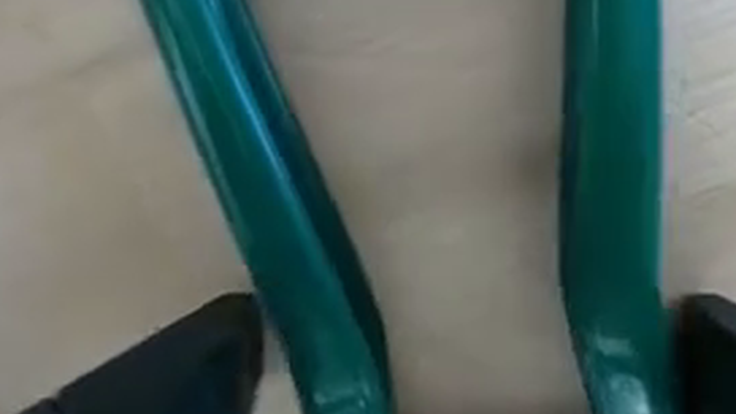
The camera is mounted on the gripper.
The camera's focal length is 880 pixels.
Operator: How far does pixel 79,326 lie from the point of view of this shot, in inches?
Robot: Estimated at 4 in.
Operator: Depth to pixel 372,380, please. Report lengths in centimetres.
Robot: 9 cm, roughly.
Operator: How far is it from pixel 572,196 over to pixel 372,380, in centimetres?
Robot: Estimated: 3 cm.
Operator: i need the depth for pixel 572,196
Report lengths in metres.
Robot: 0.09 m from the camera.
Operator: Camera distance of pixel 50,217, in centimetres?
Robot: 10 cm or so.
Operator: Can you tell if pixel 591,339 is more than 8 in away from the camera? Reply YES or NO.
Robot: NO.
